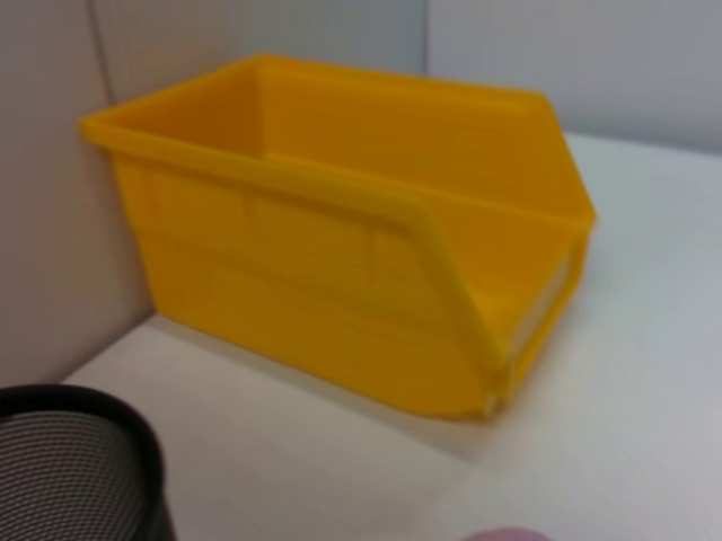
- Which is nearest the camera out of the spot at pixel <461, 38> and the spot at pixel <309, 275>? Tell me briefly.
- The nearer one is the spot at pixel <309, 275>.
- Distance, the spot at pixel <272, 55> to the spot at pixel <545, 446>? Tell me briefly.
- Best guess: 26.8 centimetres.
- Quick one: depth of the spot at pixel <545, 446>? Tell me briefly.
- 30.5 centimetres from the camera.
